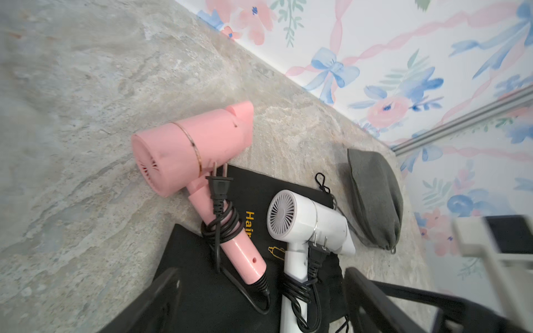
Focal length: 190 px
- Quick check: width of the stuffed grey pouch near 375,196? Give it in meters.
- 0.125 m
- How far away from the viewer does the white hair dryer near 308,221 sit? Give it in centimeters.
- 24.9 cm
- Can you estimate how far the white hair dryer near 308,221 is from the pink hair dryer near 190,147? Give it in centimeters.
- 17.1 cm
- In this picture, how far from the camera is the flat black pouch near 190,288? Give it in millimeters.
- 199 mm
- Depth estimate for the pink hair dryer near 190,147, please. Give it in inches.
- 7.4 in
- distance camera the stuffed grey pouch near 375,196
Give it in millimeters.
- 416 mm
